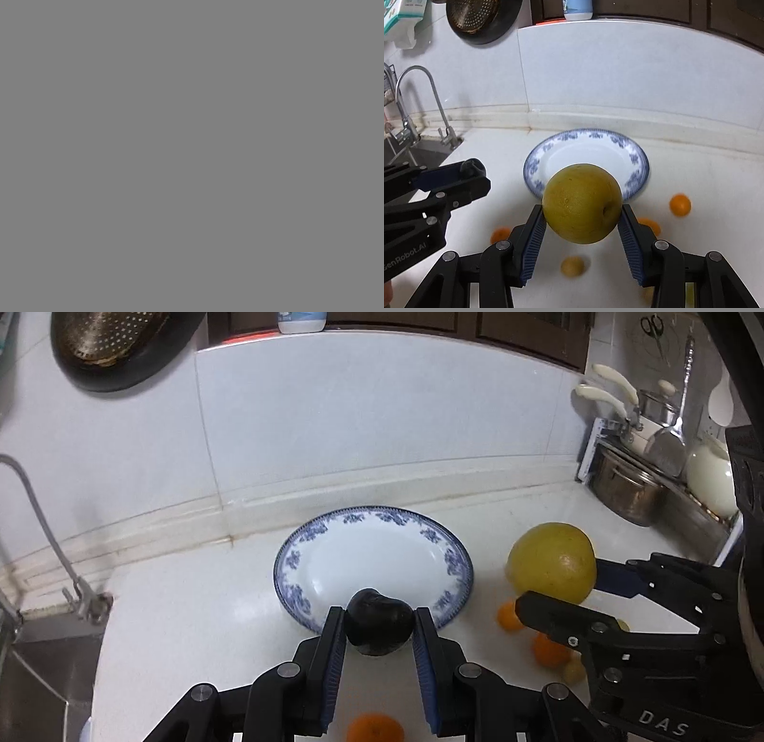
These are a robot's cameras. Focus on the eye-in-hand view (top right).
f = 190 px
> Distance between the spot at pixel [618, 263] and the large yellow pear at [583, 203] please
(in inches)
Straight line: 6.2 in.
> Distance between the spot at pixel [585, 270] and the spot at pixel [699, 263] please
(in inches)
Straight line: 6.6 in.
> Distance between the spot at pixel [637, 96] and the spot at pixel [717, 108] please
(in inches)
Straight line: 7.4 in.
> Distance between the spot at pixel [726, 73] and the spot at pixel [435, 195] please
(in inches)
Straight line: 18.7 in.
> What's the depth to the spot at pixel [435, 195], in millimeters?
It's 98 mm away.
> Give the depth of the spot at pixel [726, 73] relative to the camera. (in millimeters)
Somewhere near 269 mm.
